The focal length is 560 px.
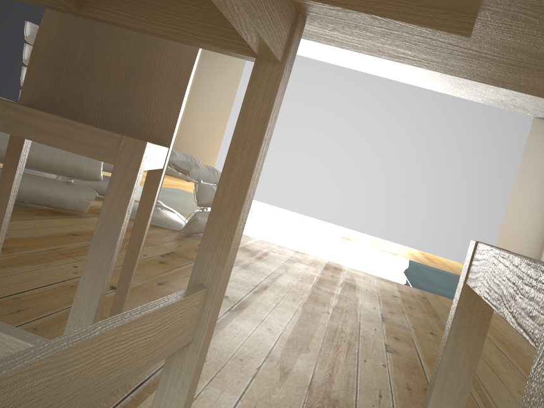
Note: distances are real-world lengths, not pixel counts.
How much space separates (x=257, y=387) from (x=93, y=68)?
0.79 meters

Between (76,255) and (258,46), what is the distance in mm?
1314

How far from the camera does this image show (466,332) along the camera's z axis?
2.11 feet

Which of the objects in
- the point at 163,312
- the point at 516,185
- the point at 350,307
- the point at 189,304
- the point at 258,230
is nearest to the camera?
the point at 163,312

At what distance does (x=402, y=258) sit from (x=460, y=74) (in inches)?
207

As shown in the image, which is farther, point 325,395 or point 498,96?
point 498,96

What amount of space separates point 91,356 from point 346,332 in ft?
4.80

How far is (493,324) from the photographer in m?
3.19

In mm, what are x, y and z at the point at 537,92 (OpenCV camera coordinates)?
(472, -197, 980)

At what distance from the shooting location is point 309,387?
1.32 meters

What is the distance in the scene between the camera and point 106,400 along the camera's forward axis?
978 mm

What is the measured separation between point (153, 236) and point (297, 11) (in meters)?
2.00

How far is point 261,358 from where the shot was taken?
56.2 inches

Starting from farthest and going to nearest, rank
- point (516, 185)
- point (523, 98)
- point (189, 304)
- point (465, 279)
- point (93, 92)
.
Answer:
1. point (516, 185)
2. point (523, 98)
3. point (93, 92)
4. point (189, 304)
5. point (465, 279)

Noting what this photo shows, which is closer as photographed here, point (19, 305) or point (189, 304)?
point (189, 304)

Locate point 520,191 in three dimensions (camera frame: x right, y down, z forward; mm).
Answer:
(3767, -192, 8446)

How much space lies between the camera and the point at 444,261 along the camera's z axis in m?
7.68

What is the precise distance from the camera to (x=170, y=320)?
0.81m

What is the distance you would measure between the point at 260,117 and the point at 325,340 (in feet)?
3.37

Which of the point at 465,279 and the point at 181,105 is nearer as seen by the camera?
the point at 465,279

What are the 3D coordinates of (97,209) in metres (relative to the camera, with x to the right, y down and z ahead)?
(-0.95, 0.03, 3.12)

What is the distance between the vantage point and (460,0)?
0.69 m

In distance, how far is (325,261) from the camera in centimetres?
380
